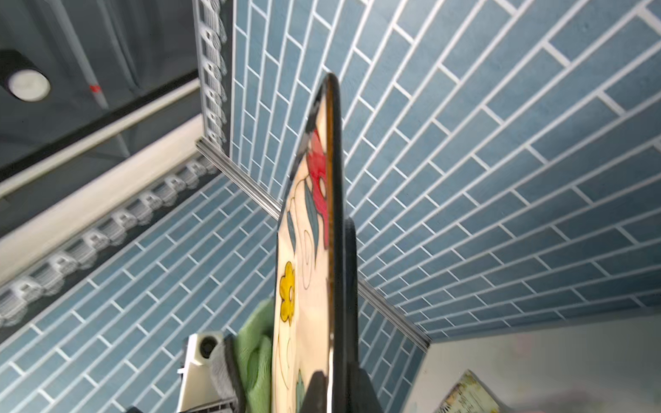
- the point at column 201, row 323 range from camera: 723 millimetres
- deeper object, the point at column 101, row 305 vs the point at column 423, row 52: the point at column 101, row 305
- the point at column 420, row 279 compared to the point at column 440, row 69, nearer: the point at column 440, row 69
- closer to viewer the point at column 303, row 111 vs the point at column 408, row 46: the point at column 408, row 46
- distance between the point at column 101, row 305 and the point at column 420, row 279: 778 millimetres
